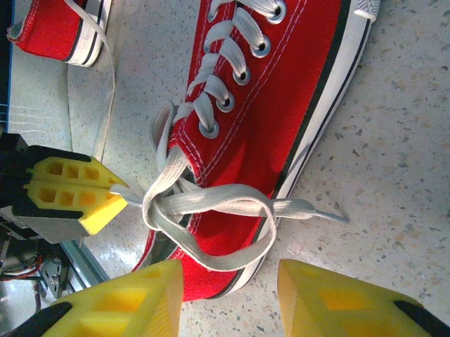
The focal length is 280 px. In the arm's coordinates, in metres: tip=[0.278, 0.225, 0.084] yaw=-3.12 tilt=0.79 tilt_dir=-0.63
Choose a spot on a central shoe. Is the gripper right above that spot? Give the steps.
Central shoe: pixel (274, 63)
Spot straight below the gripper: (315, 232)
Offset right in the picture ~ -0.004 m
Offset up in the picture ~ 0.083 m
Picture right, in the arm's axes = (cos(yaw), sin(yaw)) = (cos(-3.12), sin(-3.12)) = (-1.000, -0.022)
Picture up, in the arm's axes = (-sin(yaw), cos(yaw)) = (0.022, -1.000)
Move = offset right * picture right + offset up * picture up = -0.004 * (-1.000, -0.022) + 0.083 * (0.022, -1.000) = (0.006, -0.083) m
Goal = tip + move = (0.278, 0.225) + (0.006, -0.083) = (0.284, 0.142) m
Distance to move = sqrt(0.006**2 + (-0.083)**2) = 0.083 m
Lined up (within 0.02 m)? 0.083 >= 0.02, so no
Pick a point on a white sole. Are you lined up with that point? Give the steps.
White sole: pixel (363, 12)
Spot straight below the gripper: (315, 232)
Offset right in the picture ~ 0.031 m
Offset up in the picture ~ 0.098 m
Picture right, in the arm's axes = (cos(yaw), sin(yaw)) = (cos(-3.12), sin(-3.12)) = (-1.000, -0.022)
Picture up, in the arm's axes = (-sin(yaw), cos(yaw)) = (0.022, -1.000)
Move = offset right * picture right + offset up * picture up = 0.031 * (-1.000, -0.022) + 0.098 * (0.022, -1.000) = (-0.029, -0.099) m
Goal = tip + move = (0.278, 0.225) + (-0.029, -0.099) = (0.249, 0.126) m
Distance to move = sqrt((-0.029)**2 + (-0.099)**2) = 0.103 m
Lined up (within 0.02 m)? 0.103 >= 0.02, so no
